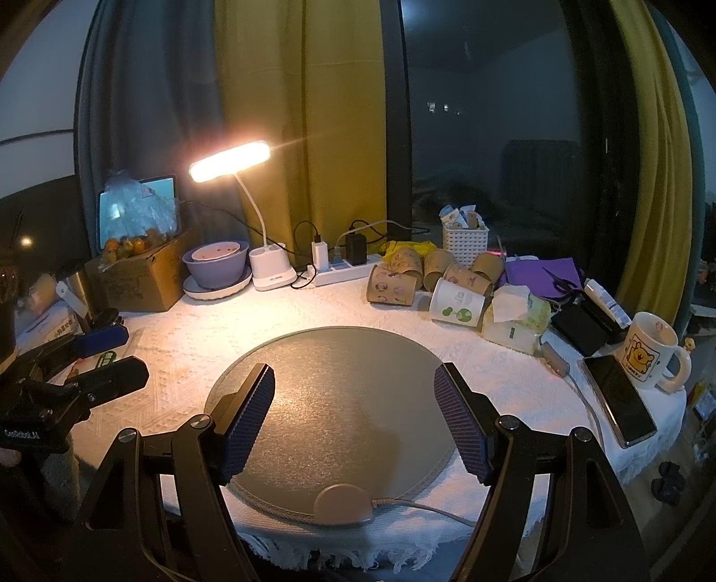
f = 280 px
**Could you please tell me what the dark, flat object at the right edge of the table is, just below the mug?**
It appears to be a smartphone lying on the tablecloth.

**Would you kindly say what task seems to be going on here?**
The grippers seem to be poised over an empty round mat for a tabletop handling task, though the exact task isn't clear.

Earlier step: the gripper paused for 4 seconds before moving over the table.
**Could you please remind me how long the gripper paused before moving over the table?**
It paused for 4 seconds.

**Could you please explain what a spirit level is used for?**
A spirit level is used to check whether a surface is perfectly horizontal or vertical.

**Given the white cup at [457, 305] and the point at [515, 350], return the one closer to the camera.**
The point at [515, 350].

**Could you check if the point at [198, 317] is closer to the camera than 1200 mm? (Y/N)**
Y.

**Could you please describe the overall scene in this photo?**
A table with a white cloth stands by a dark window with blue and yellow curtains, and a round grey mat lies at its centre. Around the edge are a lit lamp, various cups and containers, a phone and other household items. Black gripper jaws reach in from the bottom of the picture, with another gripper at the left.

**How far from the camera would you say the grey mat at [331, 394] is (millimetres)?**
316 mm.

